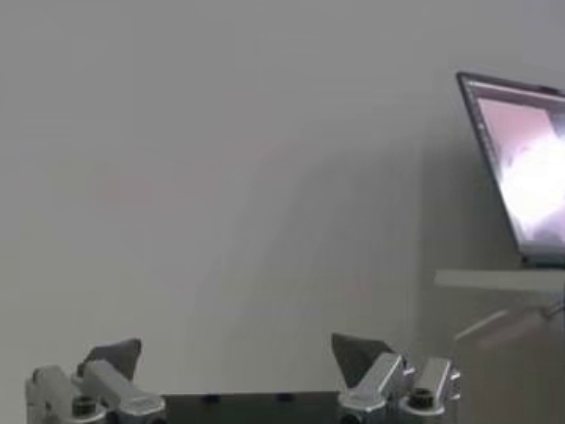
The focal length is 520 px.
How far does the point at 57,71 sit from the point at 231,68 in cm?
19.8

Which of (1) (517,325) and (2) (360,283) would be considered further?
(2) (360,283)

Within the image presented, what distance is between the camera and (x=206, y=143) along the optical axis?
600 millimetres

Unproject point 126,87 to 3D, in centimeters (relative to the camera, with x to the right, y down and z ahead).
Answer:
(-17.7, -14.0, 57.3)

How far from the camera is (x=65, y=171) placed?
1.780 ft

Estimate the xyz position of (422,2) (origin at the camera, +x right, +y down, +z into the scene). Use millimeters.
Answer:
(183, -277, 722)

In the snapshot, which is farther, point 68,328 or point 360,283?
point 360,283

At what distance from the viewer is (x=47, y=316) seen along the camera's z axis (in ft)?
1.711

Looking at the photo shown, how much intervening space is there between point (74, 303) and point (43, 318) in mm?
35

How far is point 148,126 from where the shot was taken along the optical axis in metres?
0.579

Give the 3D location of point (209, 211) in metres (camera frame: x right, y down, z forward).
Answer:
(-0.086, -0.001, 0.594)

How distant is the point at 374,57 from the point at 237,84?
0.619 ft

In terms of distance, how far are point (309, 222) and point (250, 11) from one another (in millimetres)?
263

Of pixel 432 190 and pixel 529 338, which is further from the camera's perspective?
pixel 432 190

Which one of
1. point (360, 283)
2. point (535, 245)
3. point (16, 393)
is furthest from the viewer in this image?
point (360, 283)

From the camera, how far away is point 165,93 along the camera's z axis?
588mm

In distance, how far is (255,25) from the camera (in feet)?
2.076

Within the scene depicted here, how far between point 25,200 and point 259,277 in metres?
0.274

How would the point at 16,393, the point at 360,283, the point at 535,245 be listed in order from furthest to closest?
the point at 360,283 → the point at 535,245 → the point at 16,393

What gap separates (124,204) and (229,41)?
231 millimetres

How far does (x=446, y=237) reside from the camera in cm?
70.0

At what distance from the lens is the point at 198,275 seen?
58.2 cm

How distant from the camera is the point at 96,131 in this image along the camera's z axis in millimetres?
558
